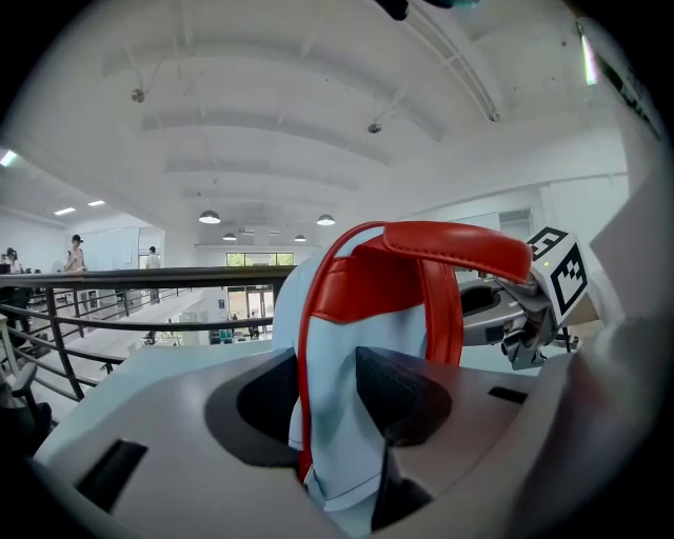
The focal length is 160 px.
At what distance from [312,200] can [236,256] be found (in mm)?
4644

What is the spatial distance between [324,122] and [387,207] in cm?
309.8

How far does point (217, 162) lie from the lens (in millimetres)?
3174

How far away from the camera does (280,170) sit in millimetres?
4039

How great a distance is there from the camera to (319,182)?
4.821 metres

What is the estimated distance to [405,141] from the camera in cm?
295.5

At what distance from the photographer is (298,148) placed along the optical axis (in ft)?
10.827

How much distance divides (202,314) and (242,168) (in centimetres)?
674.2

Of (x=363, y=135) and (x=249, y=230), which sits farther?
(x=249, y=230)

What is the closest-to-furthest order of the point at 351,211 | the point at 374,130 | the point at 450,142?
the point at 374,130 → the point at 450,142 → the point at 351,211

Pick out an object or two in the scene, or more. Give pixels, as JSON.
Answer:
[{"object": "blue backpack", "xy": [370, 317]}]

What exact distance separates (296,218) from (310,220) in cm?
66.7

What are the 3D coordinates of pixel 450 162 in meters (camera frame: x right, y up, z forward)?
(2.583, 2.440, 2.731)

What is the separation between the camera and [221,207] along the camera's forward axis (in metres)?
5.243

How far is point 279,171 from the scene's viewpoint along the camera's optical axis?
13.379 feet

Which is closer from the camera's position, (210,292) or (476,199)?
(476,199)

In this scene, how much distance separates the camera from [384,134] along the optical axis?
2.815m

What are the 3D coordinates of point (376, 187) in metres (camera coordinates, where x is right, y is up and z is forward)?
(1.341, 2.728, 4.829)
